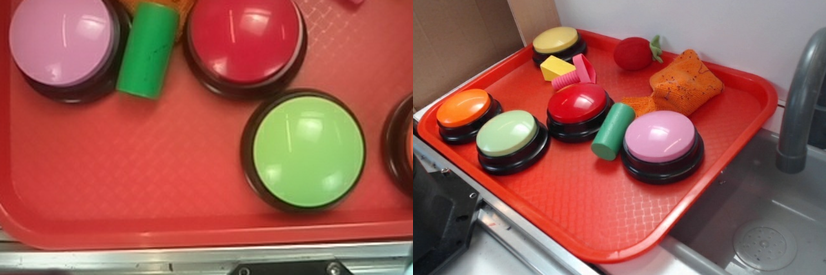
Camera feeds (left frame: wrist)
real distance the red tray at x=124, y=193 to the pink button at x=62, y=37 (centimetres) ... 11.0
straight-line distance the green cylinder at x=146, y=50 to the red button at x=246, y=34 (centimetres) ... 6.4
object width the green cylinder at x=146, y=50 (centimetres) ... 2.8
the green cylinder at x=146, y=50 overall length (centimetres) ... 5.9
